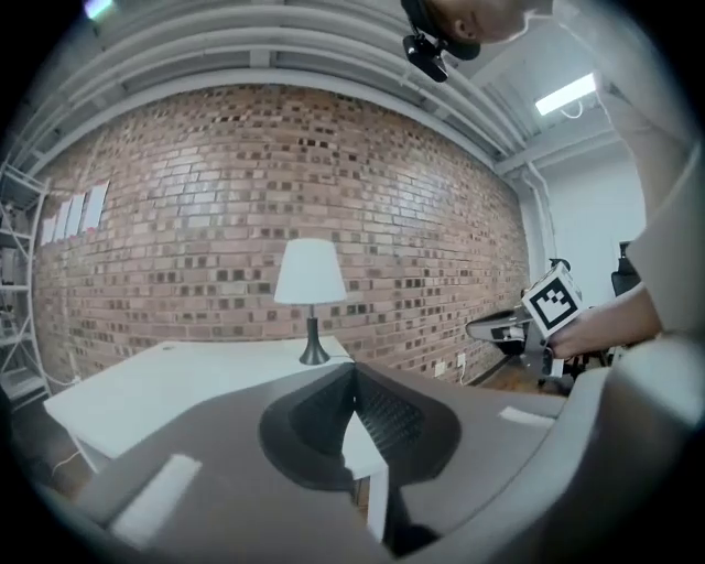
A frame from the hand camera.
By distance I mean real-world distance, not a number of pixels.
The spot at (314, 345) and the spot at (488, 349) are 170.5 cm apart.
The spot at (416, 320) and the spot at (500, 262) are 130.9 cm apart.
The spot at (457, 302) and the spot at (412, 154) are 113.6 cm apart.
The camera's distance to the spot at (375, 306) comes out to 85.8 cm.
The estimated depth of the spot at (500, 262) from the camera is 138.7 cm.
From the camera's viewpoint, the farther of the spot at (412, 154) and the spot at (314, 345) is the spot at (412, 154).
